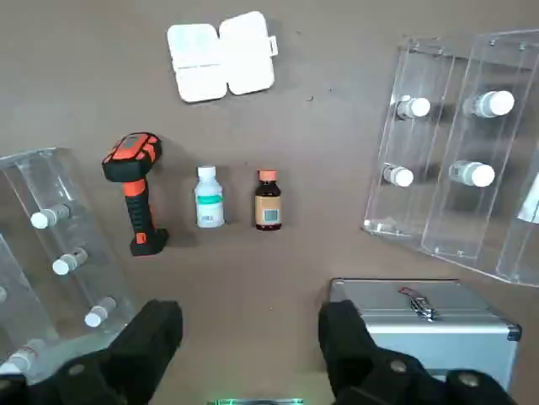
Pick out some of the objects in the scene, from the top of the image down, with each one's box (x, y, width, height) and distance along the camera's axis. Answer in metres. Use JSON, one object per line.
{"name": "clear acrylic rack", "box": [363, 30, 176, 256], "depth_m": 0.475}
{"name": "small white-capped vial", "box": [464, 90, 51, 28], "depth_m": 0.416}
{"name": "small white-capped vial", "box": [397, 98, 33, 21], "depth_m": 0.490}
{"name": "orange black power drill", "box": [102, 132, 66, 124], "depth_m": 0.466}
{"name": "clear acrylic rack", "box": [0, 148, 137, 235], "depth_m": 0.612}
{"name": "small white-capped vial", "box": [450, 160, 45, 27], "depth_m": 0.445}
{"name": "small white-capped vial", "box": [382, 165, 32, 22], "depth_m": 0.509}
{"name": "white plastic bottle", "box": [195, 166, 29, 62], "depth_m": 0.528}
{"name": "brown glass bottle", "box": [255, 170, 26, 61], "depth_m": 0.531}
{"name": "small white-capped vial", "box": [30, 204, 40, 25], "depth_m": 0.519}
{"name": "small white-capped vial", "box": [52, 247, 36, 28], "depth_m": 0.539}
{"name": "silver metal case", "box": [329, 278, 192, 112], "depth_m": 0.460}
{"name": "small white-capped vial", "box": [84, 297, 33, 30], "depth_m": 0.574}

